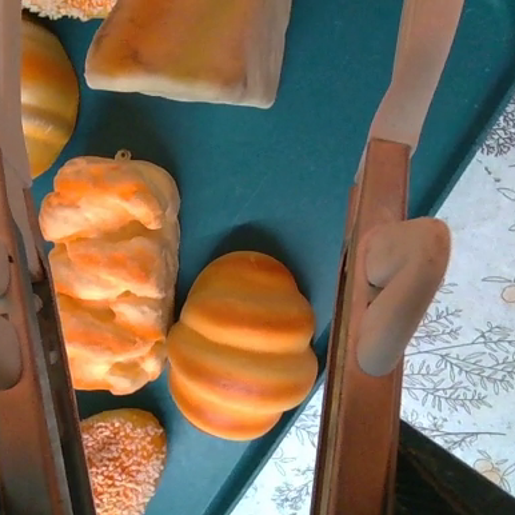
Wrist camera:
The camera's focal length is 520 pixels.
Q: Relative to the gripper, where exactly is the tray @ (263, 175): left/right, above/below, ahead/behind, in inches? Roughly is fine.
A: 1 inch right, 0 inches up, 6 inches forward
